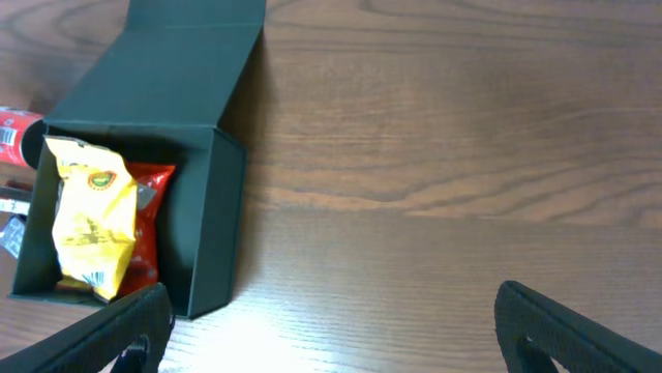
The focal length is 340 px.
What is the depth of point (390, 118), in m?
0.38
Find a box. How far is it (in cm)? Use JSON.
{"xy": [143, 107], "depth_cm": 34.8}
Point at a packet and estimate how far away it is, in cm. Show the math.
Location: (95, 218)
Edges: (90, 145), (100, 296)
Size in pixels = sqrt((100 - 90)^2 + (296 - 145)^2) = 151 px
Real size ≈ 14.9 cm
Distance from the camera = focal length * real size / size in pixels = 340 * 14.9 / 151 = 33.5 cm
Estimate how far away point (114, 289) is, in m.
0.32
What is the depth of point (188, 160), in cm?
40.8
